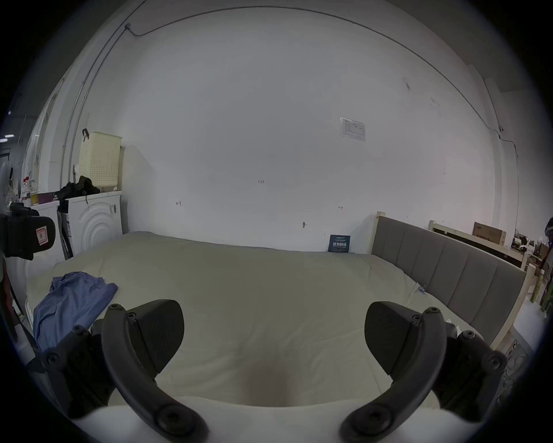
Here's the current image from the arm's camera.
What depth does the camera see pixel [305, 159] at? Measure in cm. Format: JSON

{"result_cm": 111.6}

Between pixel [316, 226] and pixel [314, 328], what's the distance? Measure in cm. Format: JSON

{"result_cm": 84.6}

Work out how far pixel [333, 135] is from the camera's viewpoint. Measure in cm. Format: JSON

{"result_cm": 108.4}

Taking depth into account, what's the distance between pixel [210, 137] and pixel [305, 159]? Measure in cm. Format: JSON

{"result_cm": 72.5}

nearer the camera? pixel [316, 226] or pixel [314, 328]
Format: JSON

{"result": "pixel [314, 328]"}

